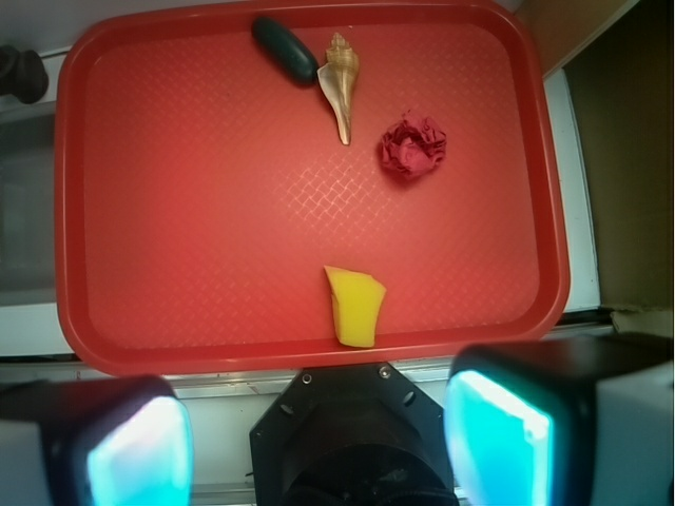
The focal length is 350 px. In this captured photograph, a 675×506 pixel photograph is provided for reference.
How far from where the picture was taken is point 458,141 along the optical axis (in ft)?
0.99

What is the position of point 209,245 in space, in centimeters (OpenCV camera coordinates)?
(-9.3, -1.1, 29.1)

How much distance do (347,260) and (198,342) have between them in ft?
0.46

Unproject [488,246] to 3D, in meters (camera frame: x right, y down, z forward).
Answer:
(0.144, -0.010, 0.295)

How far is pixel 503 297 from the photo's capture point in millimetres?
291

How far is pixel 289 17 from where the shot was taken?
0.978ft

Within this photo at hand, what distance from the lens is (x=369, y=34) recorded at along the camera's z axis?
306 mm

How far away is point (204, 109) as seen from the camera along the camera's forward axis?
0.982 feet

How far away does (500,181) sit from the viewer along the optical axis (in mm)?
299

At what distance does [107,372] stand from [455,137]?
1.155 feet

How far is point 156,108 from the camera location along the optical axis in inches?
11.75

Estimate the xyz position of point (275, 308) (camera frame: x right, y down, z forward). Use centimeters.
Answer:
(-3.7, 4.2, 28.8)

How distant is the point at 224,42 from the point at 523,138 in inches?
11.13

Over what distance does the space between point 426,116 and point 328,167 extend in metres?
0.10

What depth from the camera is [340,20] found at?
11.90 inches

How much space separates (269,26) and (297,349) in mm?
274

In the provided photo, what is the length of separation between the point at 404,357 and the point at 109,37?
14.92 inches

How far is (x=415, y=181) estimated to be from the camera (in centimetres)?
29.8
